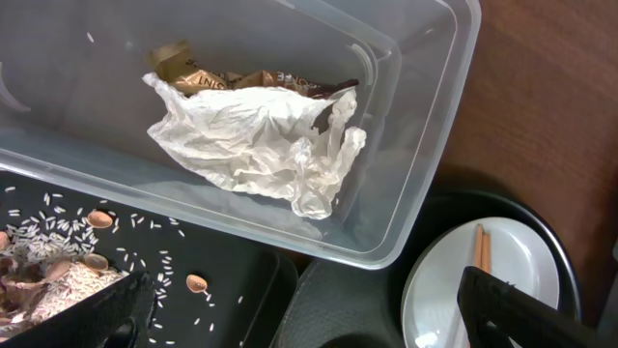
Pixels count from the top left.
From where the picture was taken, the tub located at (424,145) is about 202 mm away.
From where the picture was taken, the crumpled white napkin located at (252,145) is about 245 mm away.
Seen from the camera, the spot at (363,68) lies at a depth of 287 mm.
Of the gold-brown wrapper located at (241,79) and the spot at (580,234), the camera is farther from the spot at (580,234).
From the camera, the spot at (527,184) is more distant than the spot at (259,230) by 165 mm.
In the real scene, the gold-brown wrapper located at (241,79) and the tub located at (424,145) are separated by 139 mm, point to point.
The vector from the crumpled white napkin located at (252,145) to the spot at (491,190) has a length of 249 mm.
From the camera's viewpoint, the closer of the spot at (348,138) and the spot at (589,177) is the spot at (348,138).
